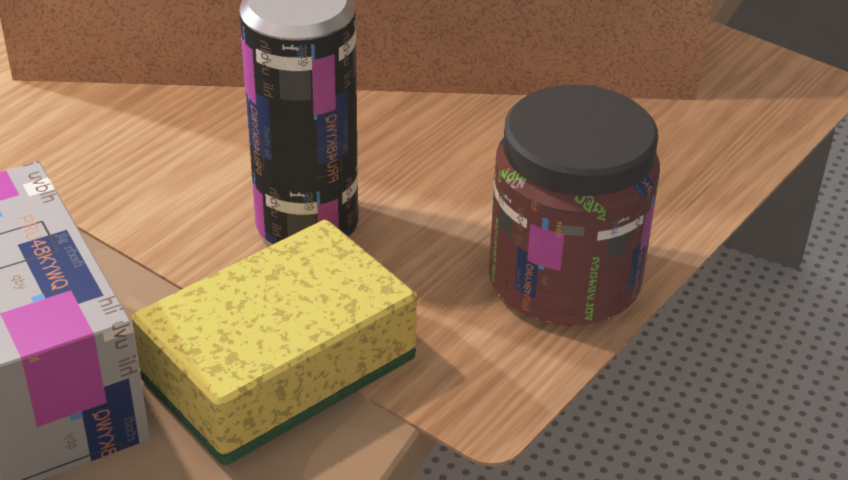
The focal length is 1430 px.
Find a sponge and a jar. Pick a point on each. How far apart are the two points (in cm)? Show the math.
Sponge: at (275, 339), depth ≈ 61.7 cm
Jar: at (573, 204), depth ≈ 63.4 cm
Gap across the image ≈ 14.3 cm
Depth gap = 63.4 - 61.7 = 1.7 cm
Straight-line distance = √(gap across the image² + depth gap²) = √(14.3² + 1.7²) = 14.4 cm
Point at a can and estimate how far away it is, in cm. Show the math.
Position in the image: (301, 113)
Opposite edges: (248, 122), (356, 121)
Apparent size = √((356 - 248)² + (122 - 121)²) = 108 px
True size ≈ 5.1 cm
Distance from the camera = focal length · true size / apparent size = 1430 · 5.1 / 108 = 67.5 cm
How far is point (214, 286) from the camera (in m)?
0.643
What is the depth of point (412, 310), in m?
0.645
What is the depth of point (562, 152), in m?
0.634
